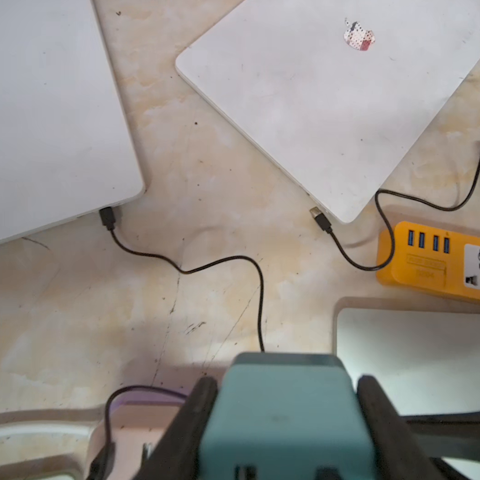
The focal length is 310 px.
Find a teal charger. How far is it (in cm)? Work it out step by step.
Location: (287, 429)
Edge pixels: (207, 424), (366, 424)
Span in the image = 366 − 207 = 159 px
Physical span ≈ 3.8 cm
Depth = focal length × physical span ÷ span in the image = 310 × 3.8 ÷ 159 = 7.4 cm
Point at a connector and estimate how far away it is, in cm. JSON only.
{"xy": [318, 213], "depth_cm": 27.3}
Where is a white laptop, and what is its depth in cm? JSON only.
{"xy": [333, 65], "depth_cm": 29.6}
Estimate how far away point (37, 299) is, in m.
0.232
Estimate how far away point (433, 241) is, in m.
0.253
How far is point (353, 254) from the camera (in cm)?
27.2
